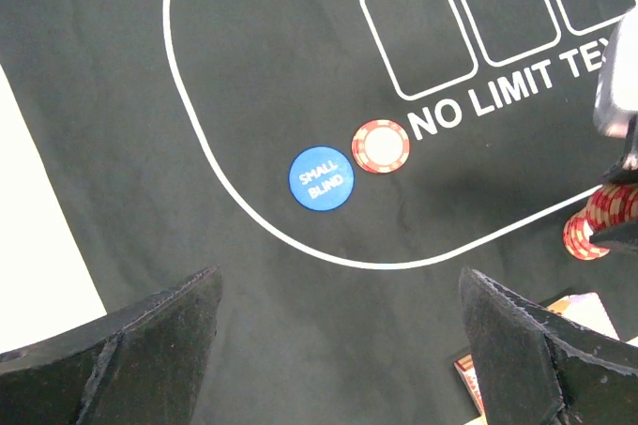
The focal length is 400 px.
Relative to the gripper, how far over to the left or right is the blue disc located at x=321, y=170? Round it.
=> It comes to 1 inch left.
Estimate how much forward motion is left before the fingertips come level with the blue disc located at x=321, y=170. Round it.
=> 6 inches ahead.
